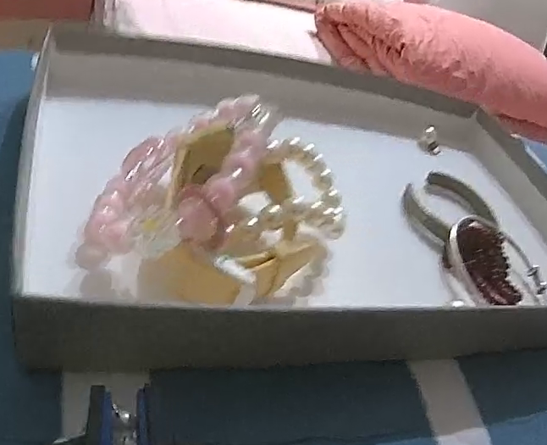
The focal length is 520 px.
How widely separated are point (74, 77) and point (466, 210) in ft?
0.82

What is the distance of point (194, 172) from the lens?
0.695ft

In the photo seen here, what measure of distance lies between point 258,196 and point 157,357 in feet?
0.38

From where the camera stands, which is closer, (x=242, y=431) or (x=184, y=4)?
(x=242, y=431)

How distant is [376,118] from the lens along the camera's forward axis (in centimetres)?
36.4

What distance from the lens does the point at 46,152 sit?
23.2cm

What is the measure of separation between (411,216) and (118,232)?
0.551 ft

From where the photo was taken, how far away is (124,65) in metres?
0.29

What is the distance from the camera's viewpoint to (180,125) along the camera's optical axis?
286 mm

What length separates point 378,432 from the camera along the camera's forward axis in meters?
0.17

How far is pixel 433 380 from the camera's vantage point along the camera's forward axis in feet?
0.65

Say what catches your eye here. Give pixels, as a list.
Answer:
- small earring (124, 419)

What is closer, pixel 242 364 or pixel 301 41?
pixel 242 364

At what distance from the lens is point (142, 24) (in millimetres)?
1259

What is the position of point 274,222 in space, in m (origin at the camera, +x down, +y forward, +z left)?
(0.000, 0.192, -0.001)

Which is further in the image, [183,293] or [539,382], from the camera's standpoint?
[539,382]

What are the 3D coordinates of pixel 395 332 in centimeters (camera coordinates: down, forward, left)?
(3.7, 17.9, -4.5)

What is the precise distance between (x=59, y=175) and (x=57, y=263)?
0.189 feet
